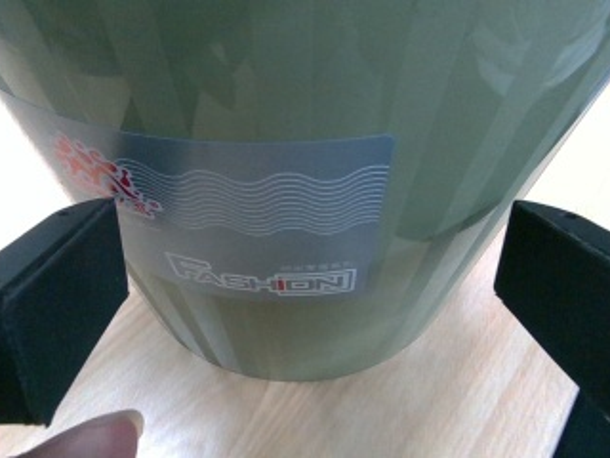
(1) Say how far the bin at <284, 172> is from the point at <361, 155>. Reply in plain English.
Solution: The direct distance between the bin at <284, 172> and the point at <361, 155> works out to 15 millimetres.
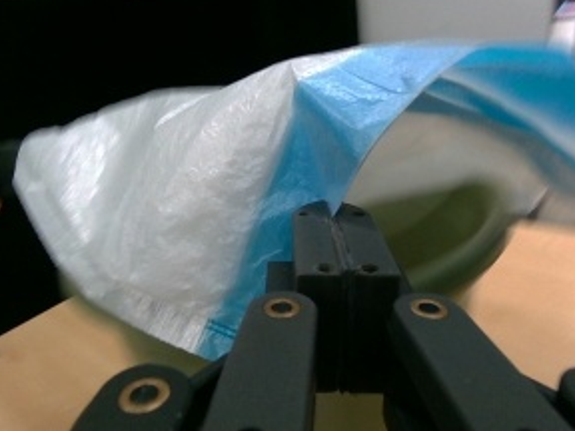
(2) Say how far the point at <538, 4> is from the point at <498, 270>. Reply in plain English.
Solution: The direct distance between the point at <538, 4> and the point at <498, 270> works out to 1454 millimetres.
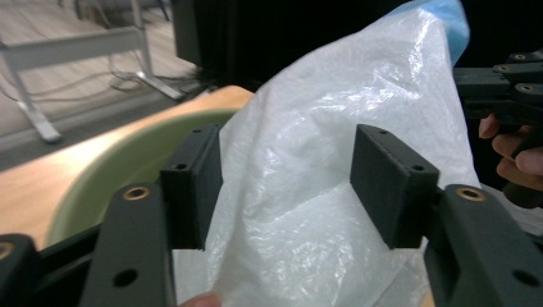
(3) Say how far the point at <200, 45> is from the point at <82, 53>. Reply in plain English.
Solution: The direct distance between the point at <200, 45> and the point at <82, 53> works out to 697 millimetres.
